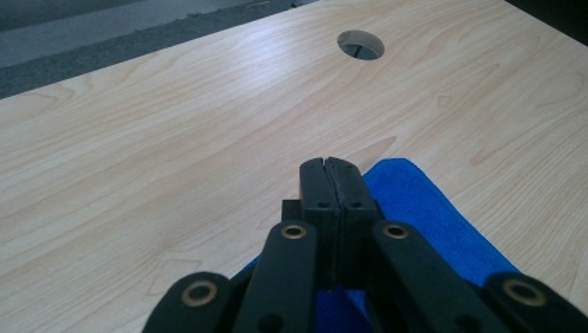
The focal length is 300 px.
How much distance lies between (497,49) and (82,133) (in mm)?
409

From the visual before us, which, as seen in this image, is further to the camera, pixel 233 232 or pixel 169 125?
pixel 169 125

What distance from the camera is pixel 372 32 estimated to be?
1.051ft

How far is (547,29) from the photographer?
0.368 metres

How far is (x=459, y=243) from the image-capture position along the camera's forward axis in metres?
0.189

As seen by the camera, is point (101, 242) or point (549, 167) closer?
point (101, 242)

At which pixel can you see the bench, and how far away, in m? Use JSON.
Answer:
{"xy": [174, 139], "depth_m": 0.217}

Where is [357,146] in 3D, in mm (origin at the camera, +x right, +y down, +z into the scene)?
(48, -16, 234)

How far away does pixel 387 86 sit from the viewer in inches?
10.85

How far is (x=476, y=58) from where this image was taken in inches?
12.46

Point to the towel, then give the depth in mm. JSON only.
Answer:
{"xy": [444, 222], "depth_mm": 196}

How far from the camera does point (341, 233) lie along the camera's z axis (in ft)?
0.278

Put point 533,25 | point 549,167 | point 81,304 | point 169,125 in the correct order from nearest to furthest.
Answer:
point 81,304 < point 169,125 < point 549,167 < point 533,25

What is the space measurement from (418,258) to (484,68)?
0.322m

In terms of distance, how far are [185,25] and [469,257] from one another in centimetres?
133.4

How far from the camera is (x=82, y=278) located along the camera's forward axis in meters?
0.162

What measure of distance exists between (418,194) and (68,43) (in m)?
1.350

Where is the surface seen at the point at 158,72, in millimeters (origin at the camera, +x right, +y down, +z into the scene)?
(-114, -79, 252)

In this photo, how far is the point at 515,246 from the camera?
0.202 m
